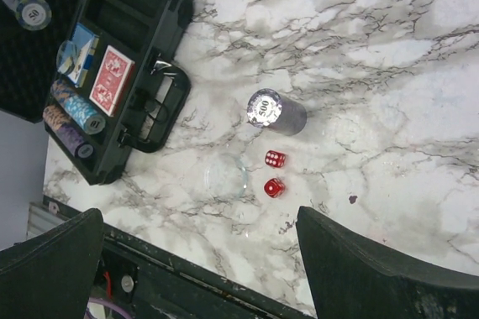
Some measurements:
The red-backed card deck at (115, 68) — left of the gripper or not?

yes

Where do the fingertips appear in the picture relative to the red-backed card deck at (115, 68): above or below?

below

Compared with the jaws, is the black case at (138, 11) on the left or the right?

left

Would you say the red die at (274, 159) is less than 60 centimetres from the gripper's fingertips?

yes

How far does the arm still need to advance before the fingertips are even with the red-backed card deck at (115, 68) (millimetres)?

356 millimetres

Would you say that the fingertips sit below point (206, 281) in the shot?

no

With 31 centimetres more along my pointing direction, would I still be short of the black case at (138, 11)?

yes

